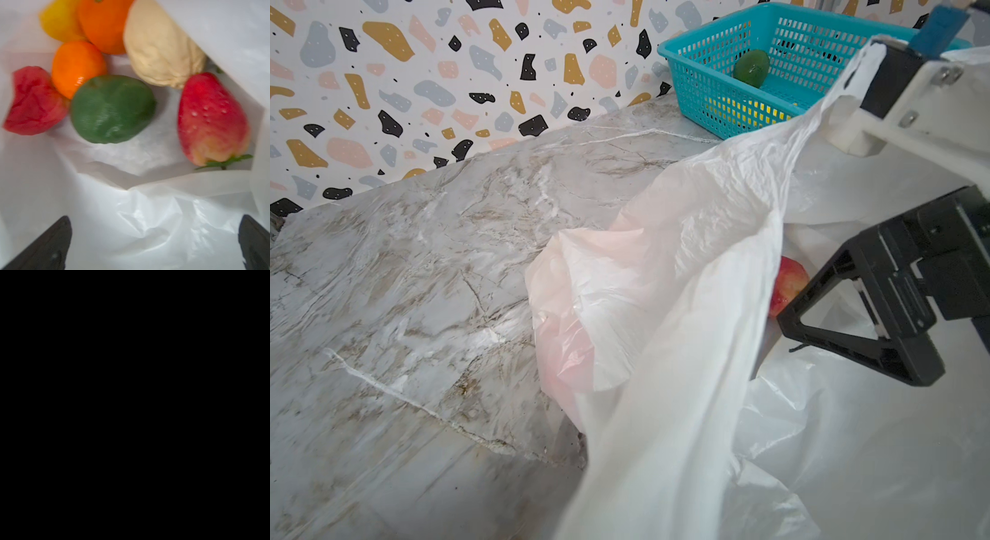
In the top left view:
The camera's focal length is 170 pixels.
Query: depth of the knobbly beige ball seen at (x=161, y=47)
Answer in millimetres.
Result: Maybe 136mm.
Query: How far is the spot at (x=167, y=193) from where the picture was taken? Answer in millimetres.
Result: 165mm, roughly.
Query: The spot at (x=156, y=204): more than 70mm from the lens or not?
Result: Yes
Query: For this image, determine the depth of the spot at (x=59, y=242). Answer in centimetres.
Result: 9.0cm or so.
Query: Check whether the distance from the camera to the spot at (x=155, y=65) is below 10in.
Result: Yes
